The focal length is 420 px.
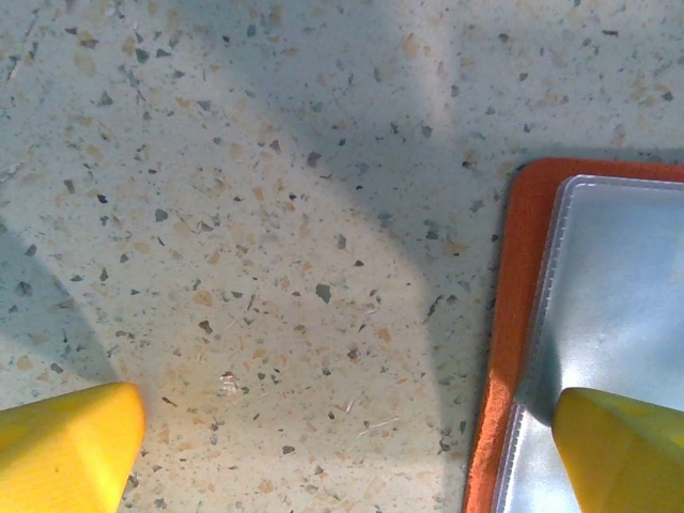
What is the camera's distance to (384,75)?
0.276 ft

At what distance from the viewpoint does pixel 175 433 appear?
99mm

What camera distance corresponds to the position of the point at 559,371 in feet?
0.313

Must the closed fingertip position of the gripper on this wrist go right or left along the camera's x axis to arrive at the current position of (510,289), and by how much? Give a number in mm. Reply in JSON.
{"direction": "right", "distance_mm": 36}

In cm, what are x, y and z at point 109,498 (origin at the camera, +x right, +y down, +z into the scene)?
(-4.6, 4.8, 8.2)

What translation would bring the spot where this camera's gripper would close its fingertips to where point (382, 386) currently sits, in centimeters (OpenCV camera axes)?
(0.8, -0.4, 0.3)

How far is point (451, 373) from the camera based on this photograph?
0.096 meters

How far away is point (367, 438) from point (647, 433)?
0.056 meters

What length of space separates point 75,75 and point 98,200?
25mm

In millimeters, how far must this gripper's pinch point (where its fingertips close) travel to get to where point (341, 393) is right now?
5

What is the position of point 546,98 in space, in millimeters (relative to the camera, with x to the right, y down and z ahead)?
(42, -32, 85)

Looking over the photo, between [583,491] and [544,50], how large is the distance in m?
0.090

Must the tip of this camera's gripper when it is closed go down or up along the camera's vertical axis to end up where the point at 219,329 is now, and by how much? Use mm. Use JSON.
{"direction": "up", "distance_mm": 18}

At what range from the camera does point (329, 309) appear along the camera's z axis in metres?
0.093

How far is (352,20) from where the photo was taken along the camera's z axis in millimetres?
82

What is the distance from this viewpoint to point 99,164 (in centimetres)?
8.7

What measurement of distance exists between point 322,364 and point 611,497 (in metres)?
0.061

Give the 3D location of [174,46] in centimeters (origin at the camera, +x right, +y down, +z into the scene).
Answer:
(-3.4, -4.2, 8.3)

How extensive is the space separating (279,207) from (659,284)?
0.280 ft

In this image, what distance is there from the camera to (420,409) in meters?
0.098

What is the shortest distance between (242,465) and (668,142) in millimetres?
120

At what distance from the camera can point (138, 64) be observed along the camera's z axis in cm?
8.4
